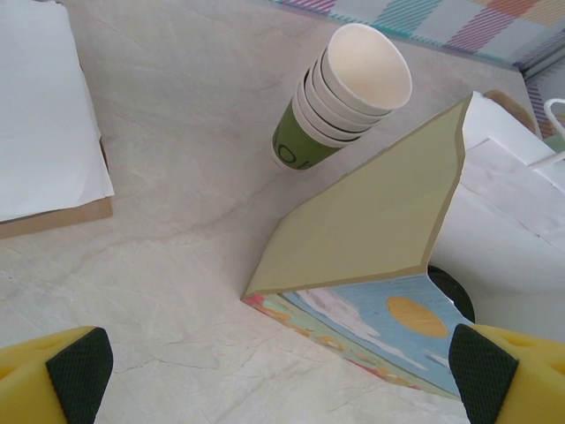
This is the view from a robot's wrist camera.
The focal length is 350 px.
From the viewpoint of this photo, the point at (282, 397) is three hundred sixty-one millimetres away.
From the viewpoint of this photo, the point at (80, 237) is three hundred thirty-three millimetres away.
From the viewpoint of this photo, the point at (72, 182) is two hundred eighty-eight millimetres away.
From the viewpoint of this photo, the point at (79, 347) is seventy-nine millimetres away.
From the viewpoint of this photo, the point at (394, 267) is one hundred fifty-eight millimetres away.
